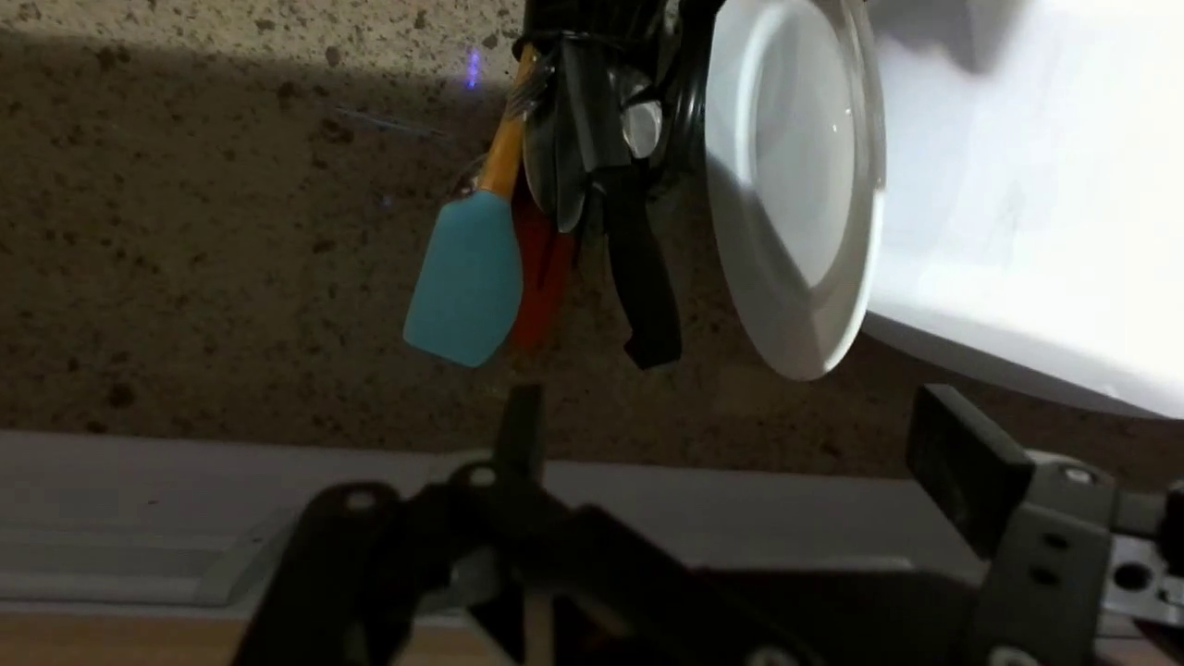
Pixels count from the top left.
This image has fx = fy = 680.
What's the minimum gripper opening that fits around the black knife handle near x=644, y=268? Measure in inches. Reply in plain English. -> The black knife handle near x=644, y=268 has a width of 1.1in.
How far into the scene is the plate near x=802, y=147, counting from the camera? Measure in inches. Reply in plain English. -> The camera is separated from the plate near x=802, y=147 by 13.4in.
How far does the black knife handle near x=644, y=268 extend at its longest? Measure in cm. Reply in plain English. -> The physical length of the black knife handle near x=644, y=268 comes to roughly 10.7cm.
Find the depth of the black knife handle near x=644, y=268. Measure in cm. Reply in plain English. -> The black knife handle near x=644, y=268 has a depth from the camera of 35.7cm.
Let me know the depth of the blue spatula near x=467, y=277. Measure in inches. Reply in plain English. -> The blue spatula near x=467, y=277 appears at a camera distance of 14.1in.
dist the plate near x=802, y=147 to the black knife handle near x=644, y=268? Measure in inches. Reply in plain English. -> The 3D distance between the plate near x=802, y=147 and the black knife handle near x=644, y=268 comes to 3.9in.
